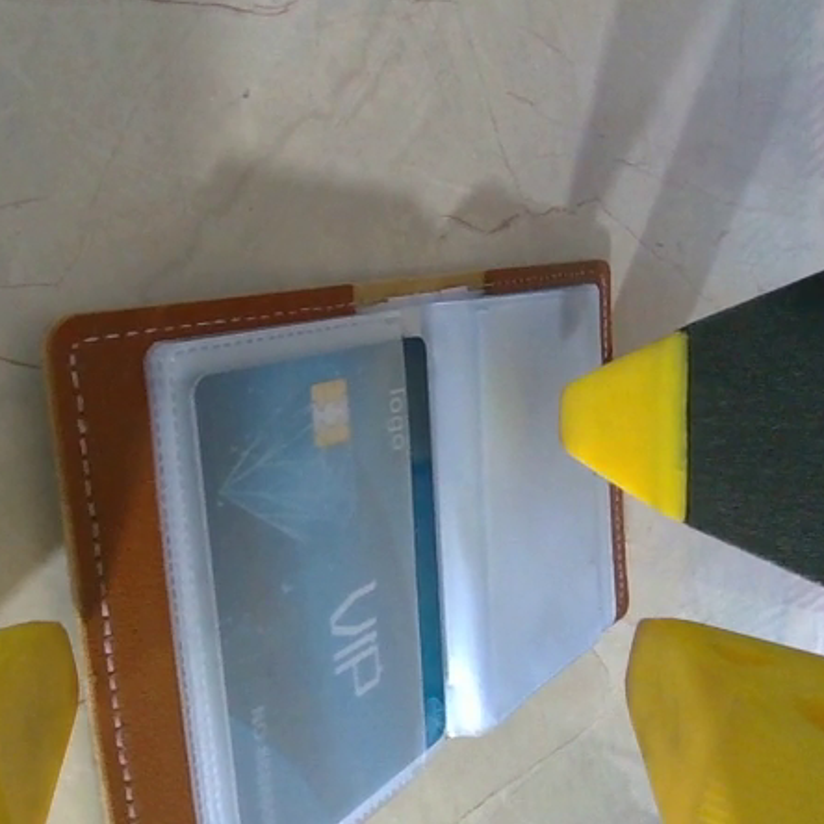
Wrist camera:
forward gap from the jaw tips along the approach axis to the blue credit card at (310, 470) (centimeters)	3.5
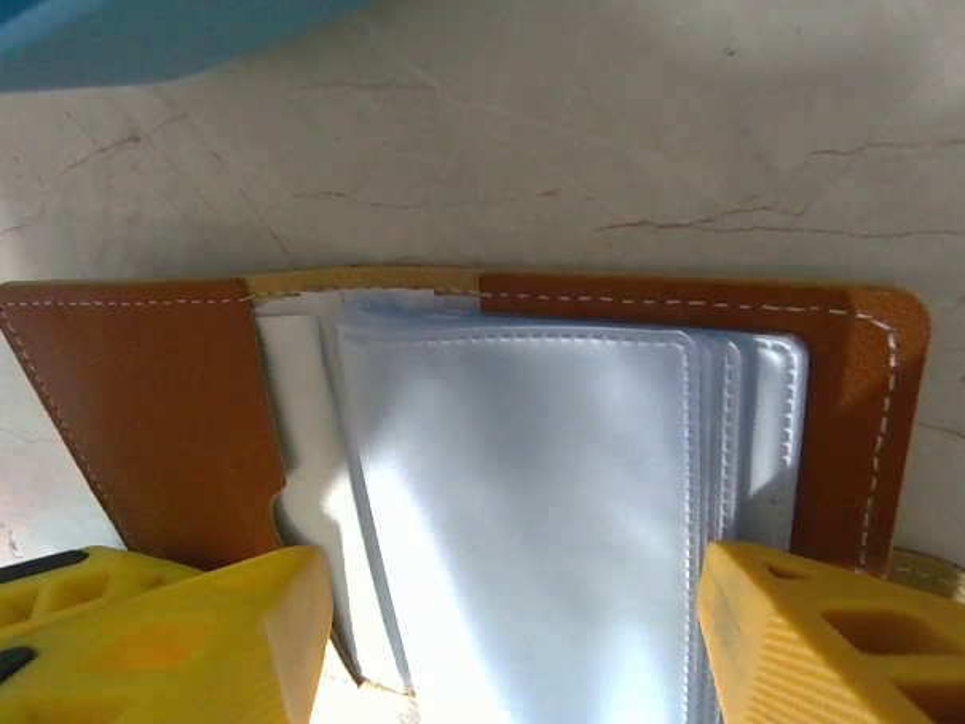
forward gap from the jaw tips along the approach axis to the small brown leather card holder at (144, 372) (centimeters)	3.6
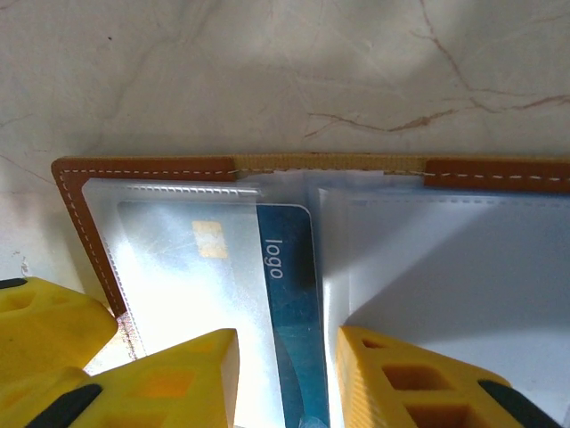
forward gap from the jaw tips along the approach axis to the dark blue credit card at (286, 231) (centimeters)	0.5
